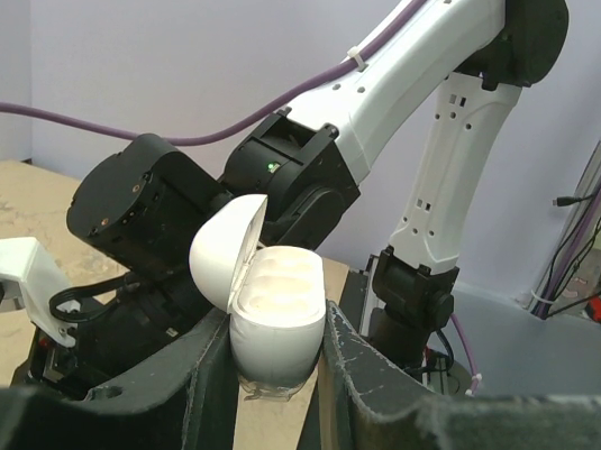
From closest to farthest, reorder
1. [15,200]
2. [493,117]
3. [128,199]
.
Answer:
[128,199] → [493,117] → [15,200]

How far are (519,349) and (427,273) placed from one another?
0.294m

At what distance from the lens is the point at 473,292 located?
2.527 ft

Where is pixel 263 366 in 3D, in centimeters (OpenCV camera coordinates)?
(-0.9, 3.4, 10.3)

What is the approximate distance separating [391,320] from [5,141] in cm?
80.3

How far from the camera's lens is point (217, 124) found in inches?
31.56

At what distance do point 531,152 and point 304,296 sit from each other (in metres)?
0.701

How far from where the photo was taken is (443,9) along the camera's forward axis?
0.999ft

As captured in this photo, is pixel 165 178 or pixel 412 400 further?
pixel 165 178

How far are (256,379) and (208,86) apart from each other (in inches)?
29.52

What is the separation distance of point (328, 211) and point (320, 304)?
167 mm

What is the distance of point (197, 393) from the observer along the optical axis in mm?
76

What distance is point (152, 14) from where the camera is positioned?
2.509ft

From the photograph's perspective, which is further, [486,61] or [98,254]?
[98,254]

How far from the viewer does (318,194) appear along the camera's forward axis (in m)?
0.266

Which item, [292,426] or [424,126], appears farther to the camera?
[424,126]

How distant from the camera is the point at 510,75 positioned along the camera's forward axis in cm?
36.4

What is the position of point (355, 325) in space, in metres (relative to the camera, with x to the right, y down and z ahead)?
(0.077, 0.142, 0.609)

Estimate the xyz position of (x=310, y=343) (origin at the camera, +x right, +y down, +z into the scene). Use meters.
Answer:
(0.002, 0.029, 0.105)

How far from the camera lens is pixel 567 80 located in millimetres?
649

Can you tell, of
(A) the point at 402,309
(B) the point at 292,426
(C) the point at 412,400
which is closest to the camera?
(C) the point at 412,400

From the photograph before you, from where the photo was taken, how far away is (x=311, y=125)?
0.284 meters

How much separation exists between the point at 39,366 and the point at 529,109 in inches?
27.93
